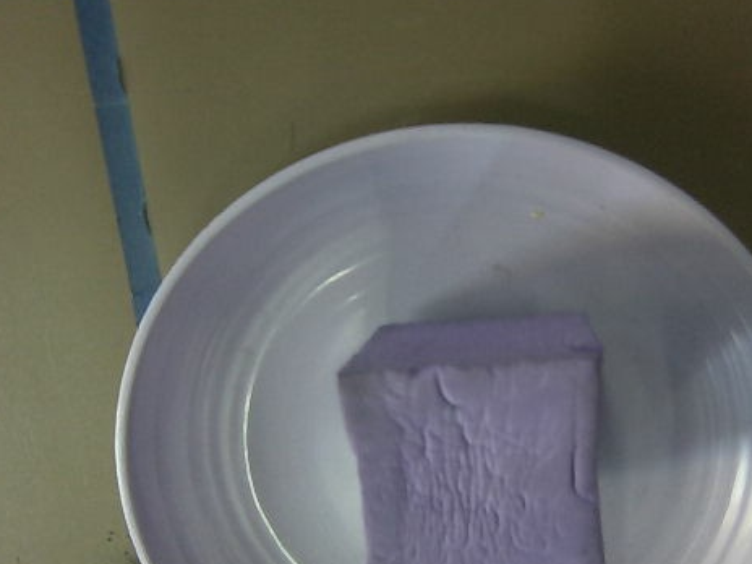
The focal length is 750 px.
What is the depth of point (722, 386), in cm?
21.9
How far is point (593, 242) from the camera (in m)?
0.210
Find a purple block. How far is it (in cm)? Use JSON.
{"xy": [478, 464], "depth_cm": 17.4}
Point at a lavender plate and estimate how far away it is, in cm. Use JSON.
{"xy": [227, 384], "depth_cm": 22.8}
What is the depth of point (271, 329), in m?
0.224
